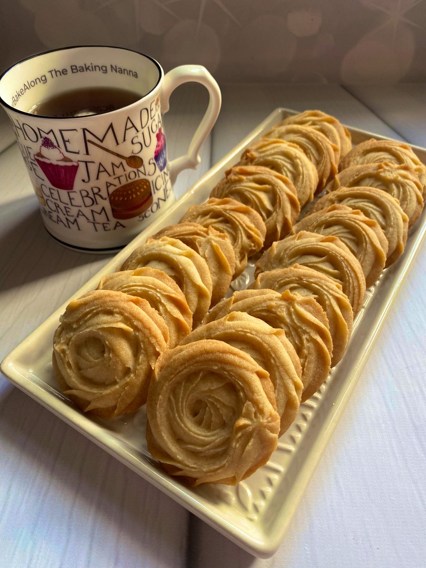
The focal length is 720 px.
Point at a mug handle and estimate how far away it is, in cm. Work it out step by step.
Location: (206, 119)
Endpoints: (172, 184), (193, 65)
Size in pixels = √((193 - 172)² + (184 - 65)²) = 121 px
Real size ≈ 7.0 cm
Distance from the camera = focal length × real size / size in pixels = 720 × 7.0 / 121 = 41.7 cm
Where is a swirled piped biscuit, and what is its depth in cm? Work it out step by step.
Location: (211, 412)
Endpoints: (192, 342), (230, 484)
Size in pixels = √((230 - 192)² + (484 - 342)²) = 147 px
Real size ≈ 6.3 cm
Distance from the camera = focal length × real size / size in pixels = 720 × 6.3 / 147 = 30.9 cm
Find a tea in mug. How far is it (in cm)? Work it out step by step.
Location: (85, 102)
Endpoints: (29, 110), (141, 94)
Size in pixels = √((141 - 29)² + (110 - 94)²) = 113 px
Real size ≈ 6.5 cm
Distance from the camera = focal length × real size / size in pixels = 720 × 6.5 / 113 = 41.4 cm
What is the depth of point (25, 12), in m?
0.544
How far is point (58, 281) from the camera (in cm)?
41.9
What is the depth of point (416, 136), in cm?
53.7
